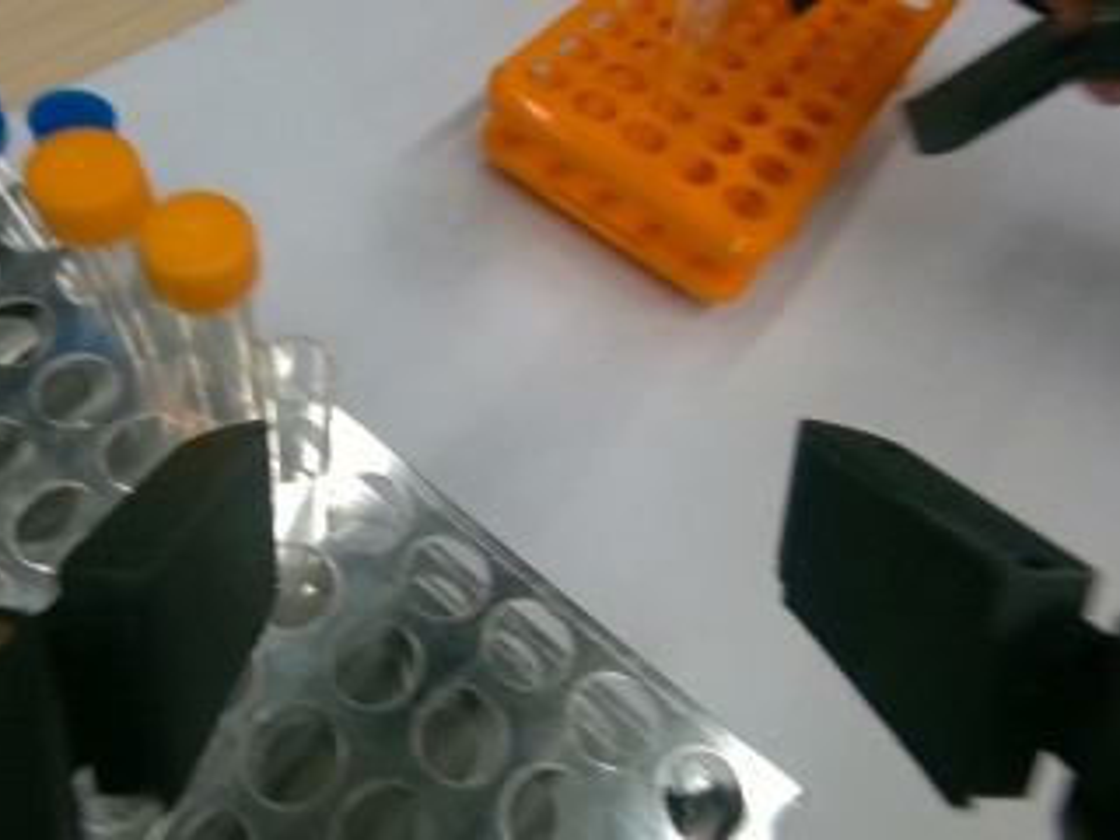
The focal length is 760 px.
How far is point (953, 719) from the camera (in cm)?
7.1
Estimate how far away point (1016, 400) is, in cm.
30.9
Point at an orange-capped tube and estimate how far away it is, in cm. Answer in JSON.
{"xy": [197, 232], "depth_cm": 13.5}
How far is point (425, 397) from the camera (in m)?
0.273
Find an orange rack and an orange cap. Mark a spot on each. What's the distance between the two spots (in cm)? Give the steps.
Orange rack: at (687, 145), depth ≈ 28.2 cm
Orange cap: at (89, 187), depth ≈ 13.7 cm
Offset across the image ≈ 16.3 cm
Depth offset = 28.2 − 13.7 = 14.5 cm
Total distance = √(offset across the image² + depth offset²) = √(16.3² + 14.5²) = 21.8 cm
